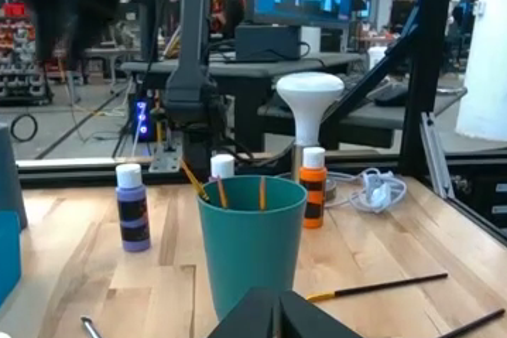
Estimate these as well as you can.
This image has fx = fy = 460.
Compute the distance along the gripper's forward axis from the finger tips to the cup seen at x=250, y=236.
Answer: approximately 0.218 metres
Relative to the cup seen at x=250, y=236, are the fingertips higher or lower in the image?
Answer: lower
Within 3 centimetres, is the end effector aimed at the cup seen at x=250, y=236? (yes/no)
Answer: no
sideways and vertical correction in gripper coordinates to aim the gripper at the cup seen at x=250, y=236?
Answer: right: 0.003 metres, then down: 0.066 metres
